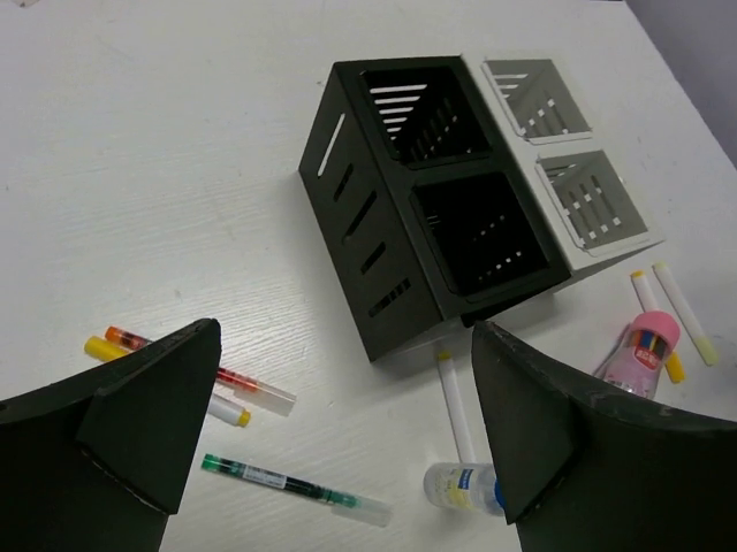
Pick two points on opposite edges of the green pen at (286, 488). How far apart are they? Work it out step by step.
Physical span ≈ 14.2 cm
Edge pixels: (201, 464), (390, 517)
Span in pixels = √((390 - 201)² + (517 - 464)²) = 196 px
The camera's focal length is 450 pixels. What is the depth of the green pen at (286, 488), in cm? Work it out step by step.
Depth = focal length · physical span / span in pixels = 450 · 14.2 / 196 = 32.6 cm
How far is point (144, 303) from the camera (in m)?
0.33
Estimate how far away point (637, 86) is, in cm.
64.8
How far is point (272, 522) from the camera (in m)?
0.31
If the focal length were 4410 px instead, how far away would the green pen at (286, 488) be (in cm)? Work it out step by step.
Depth = focal length · physical span / span in pixels = 4410 · 14.2 / 196 = 319.5 cm
